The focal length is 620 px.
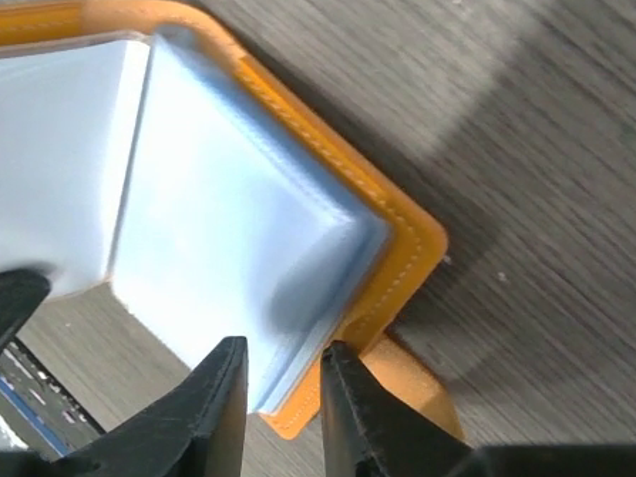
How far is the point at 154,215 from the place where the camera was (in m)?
0.16

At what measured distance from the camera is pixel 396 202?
4.81 inches

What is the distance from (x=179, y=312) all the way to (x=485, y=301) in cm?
8.8

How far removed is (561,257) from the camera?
11.4 centimetres

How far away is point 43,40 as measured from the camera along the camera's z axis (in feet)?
0.39

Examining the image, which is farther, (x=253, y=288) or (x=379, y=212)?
(x=253, y=288)

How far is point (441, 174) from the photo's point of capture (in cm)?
12.1

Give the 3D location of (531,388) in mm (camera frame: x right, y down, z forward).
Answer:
(46, 32, 133)

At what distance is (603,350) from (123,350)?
182 millimetres

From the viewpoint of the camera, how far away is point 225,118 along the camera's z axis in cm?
12.7

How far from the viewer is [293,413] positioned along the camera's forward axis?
0.17m

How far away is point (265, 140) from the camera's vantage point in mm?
125

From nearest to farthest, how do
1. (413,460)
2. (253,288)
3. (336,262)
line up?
1. (413,460)
2. (336,262)
3. (253,288)

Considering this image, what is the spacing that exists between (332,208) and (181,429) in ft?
0.17

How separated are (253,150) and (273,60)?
0.79 inches

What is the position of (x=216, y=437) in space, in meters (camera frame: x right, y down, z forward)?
(-0.015, 0.030, 0.090)

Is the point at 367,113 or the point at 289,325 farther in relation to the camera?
the point at 289,325

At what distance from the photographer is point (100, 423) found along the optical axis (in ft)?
0.97

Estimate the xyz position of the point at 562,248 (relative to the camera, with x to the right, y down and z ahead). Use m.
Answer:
(0.044, 0.002, 0.114)

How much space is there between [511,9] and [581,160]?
0.03 metres

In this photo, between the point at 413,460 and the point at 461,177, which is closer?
the point at 413,460

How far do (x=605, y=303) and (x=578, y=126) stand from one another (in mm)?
34

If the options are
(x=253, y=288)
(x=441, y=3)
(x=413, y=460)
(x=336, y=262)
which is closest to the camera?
(x=413, y=460)
